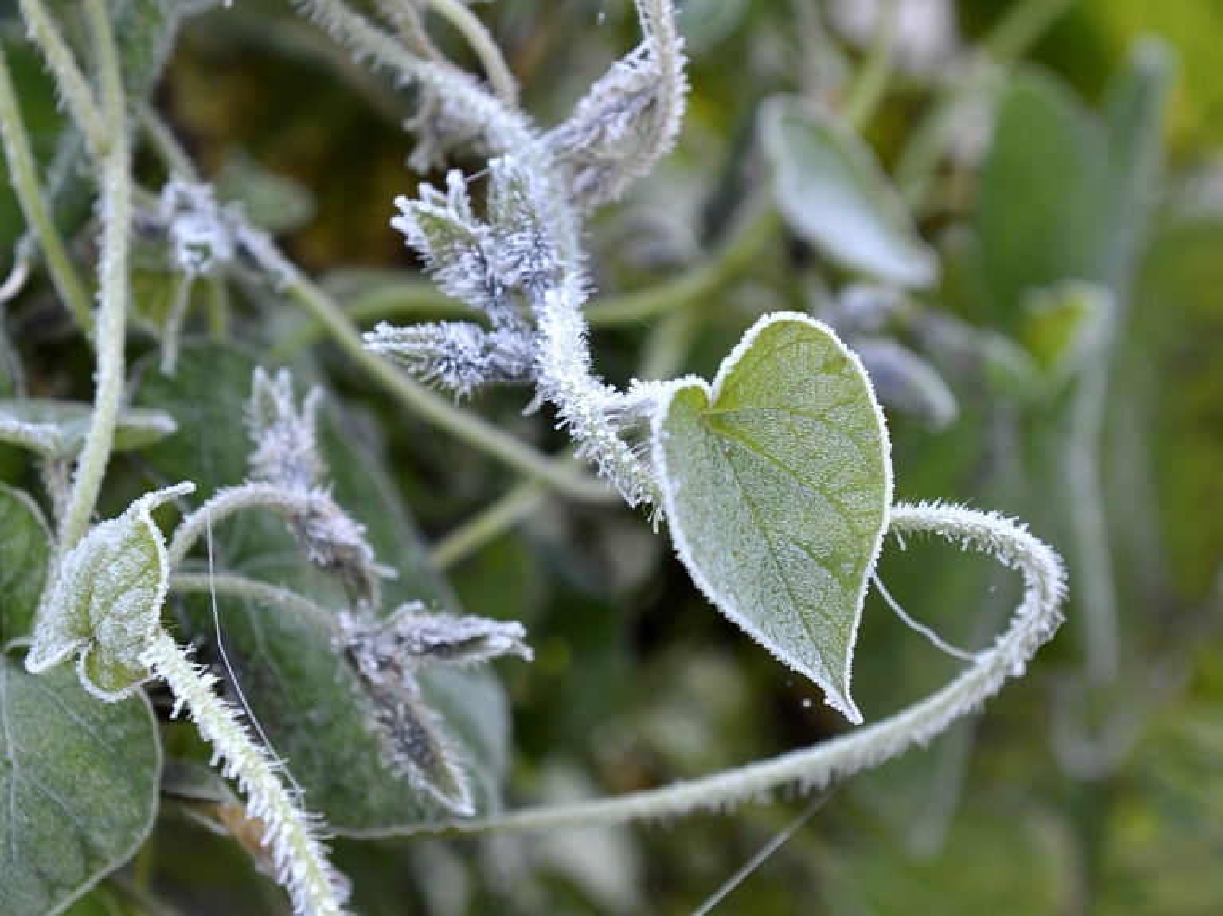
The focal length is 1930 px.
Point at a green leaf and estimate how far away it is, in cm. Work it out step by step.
Location: (782, 491)
Edges: (760, 322), (852, 720)
Apparent size = √((852 - 760)² + (720 - 322)²) = 408 px
True size ≈ 3.8 cm
Depth = focal length · true size / apparent size = 1930 · 3.8 / 408 = 18.0 cm
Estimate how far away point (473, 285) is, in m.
0.202
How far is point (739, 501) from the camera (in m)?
0.182
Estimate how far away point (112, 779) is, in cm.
20.2
